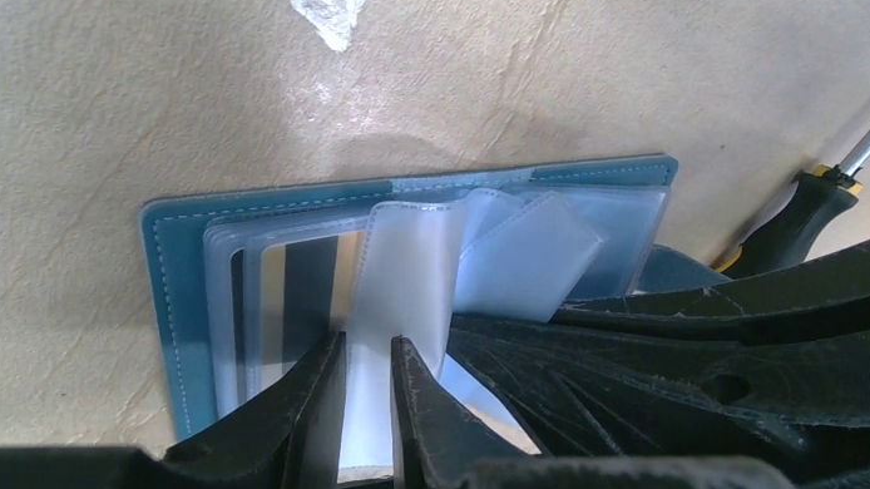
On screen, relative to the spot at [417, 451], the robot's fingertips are higher.
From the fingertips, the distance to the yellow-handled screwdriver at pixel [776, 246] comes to 179 mm.
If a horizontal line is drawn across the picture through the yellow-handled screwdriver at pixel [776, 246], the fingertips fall below it.
